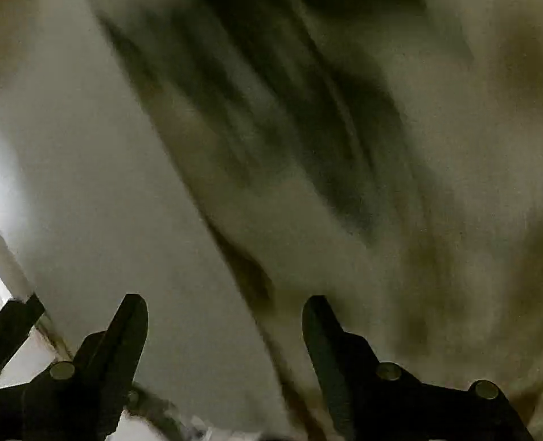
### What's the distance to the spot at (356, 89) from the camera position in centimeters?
roughly 8.0 cm

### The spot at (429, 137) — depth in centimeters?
roughly 7.8 cm

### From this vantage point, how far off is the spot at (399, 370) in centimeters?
roughly 7.9 cm

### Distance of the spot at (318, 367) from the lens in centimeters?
roughly 9.7 cm

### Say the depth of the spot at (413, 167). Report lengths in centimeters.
roughly 8.4 cm

